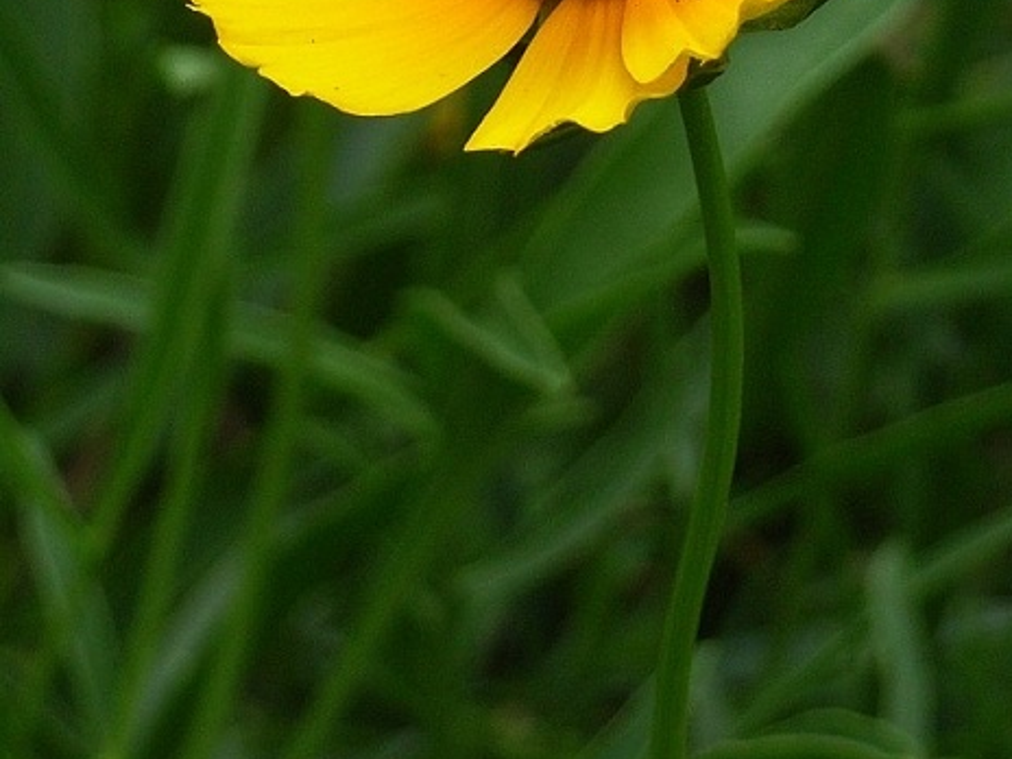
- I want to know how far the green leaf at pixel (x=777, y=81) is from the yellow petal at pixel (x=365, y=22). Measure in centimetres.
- 4.7 cm
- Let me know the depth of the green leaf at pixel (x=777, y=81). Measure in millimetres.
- 250 mm
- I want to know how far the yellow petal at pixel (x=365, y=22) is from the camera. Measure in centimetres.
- 21.2 cm
